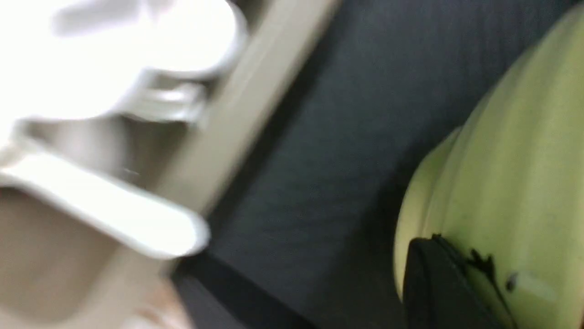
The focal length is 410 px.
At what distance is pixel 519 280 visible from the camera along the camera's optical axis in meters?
0.084

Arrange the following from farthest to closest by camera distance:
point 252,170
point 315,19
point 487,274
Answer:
1. point 252,170
2. point 315,19
3. point 487,274

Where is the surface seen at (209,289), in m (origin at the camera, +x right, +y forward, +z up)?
(-0.044, 0.213, -0.062)

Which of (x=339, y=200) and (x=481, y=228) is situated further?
(x=339, y=200)

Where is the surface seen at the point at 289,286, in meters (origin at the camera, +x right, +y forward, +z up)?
(-0.003, 0.239, -0.068)

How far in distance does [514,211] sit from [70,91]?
0.145m

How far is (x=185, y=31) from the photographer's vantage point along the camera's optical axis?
0.157m

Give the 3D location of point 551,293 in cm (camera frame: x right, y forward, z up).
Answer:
(4.9, 7.8, -2.3)

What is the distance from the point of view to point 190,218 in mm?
138

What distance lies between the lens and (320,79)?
228mm

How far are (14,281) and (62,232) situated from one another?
0.034 metres

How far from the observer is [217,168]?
141mm

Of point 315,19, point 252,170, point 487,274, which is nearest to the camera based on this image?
point 487,274

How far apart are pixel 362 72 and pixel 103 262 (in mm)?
159

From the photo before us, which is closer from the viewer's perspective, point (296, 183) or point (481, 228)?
point (481, 228)

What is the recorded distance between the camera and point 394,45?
228 millimetres

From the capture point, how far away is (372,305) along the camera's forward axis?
24.3 centimetres

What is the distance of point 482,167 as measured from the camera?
10.1 centimetres

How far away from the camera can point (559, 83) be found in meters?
0.089

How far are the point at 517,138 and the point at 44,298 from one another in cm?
15.7

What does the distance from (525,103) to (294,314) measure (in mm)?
180

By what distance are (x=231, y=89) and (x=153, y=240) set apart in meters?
0.056

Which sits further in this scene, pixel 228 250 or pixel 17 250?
pixel 228 250
